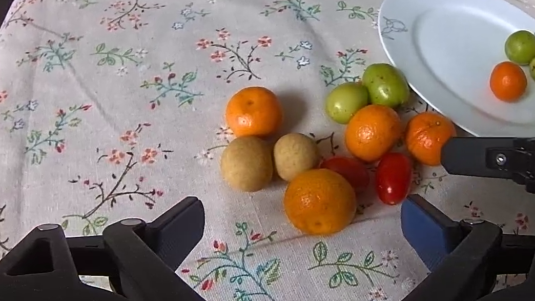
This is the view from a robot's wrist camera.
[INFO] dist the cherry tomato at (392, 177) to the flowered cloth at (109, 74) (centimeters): 19.8
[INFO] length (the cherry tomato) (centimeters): 3.0
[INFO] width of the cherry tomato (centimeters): 2.1
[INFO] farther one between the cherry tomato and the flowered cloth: flowered cloth
